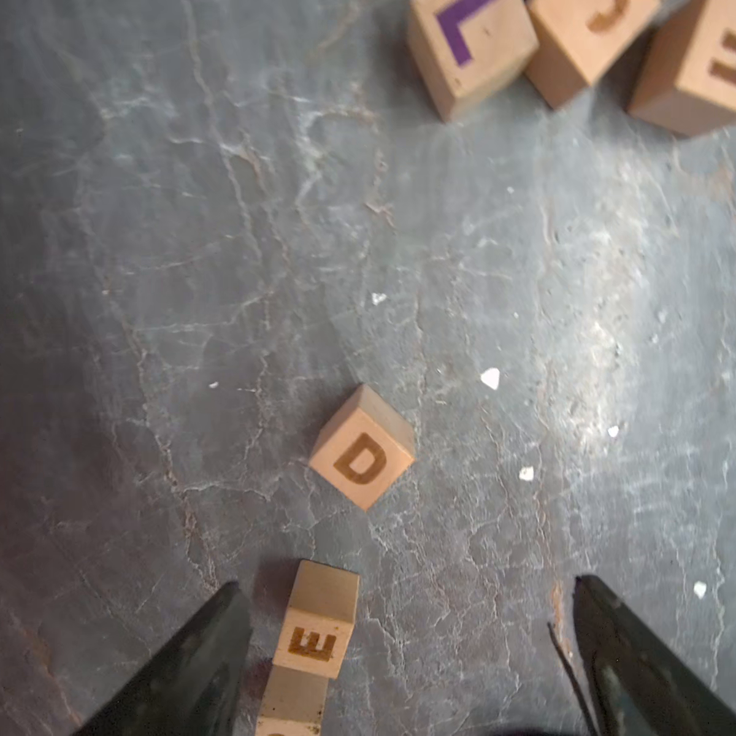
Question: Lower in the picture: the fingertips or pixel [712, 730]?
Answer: In the picture, pixel [712, 730] appears lower than the fingertips.

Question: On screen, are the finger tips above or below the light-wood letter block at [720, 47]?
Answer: The finger tips appear below the light-wood letter block at [720, 47] in the image.

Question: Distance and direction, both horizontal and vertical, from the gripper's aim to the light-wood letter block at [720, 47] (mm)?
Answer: 96 millimetres right and 113 millimetres up, then it's aligned.

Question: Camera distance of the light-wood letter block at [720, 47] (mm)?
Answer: Estimated at 128 millimetres.

